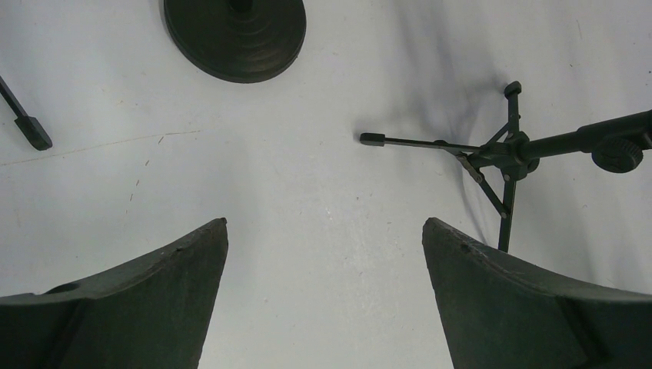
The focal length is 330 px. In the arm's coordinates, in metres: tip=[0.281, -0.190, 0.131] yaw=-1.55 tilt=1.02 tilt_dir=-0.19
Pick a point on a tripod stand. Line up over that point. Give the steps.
Tripod stand: at (617, 138)
Spot straight below the gripper: (276, 225)
Offset right in the picture ≈ 0.167 m
Offset up in the picture ≈ 0.050 m
Picture right, in the arm's axes = (cos(yaw), sin(yaw)) = (cos(-1.55), sin(-1.55)) = (0.021, -1.000)
Picture up, in the arm's axes = (-sin(yaw), cos(yaw)) = (1.000, 0.021)
Move = offset right × picture right + offset up × picture up = 0.167 × (0.021, -1.000) + 0.050 × (1.000, 0.021) = (0.054, -0.166) m
Goal = tip + move = (0.281, -0.190) + (0.054, -0.166) = (0.335, -0.356) m
Distance to move = √(0.054² + (-0.166)²) = 0.175 m
Lined up to begin with (within 0.02 m)? 0.175 ≥ 0.02, so no
